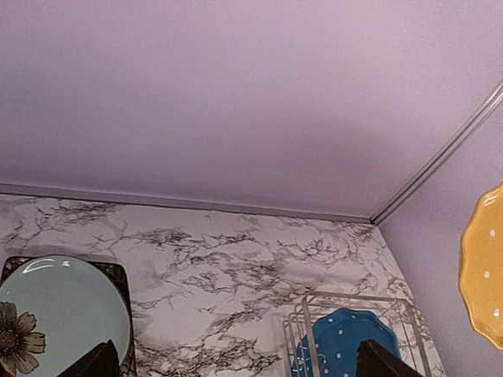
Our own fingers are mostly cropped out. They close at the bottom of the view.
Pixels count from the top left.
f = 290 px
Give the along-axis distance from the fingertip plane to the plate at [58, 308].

Looks like 18.4cm.

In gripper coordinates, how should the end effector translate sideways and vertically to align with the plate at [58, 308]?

It's 24.1cm to the left and 16.8cm down in the gripper's frame.

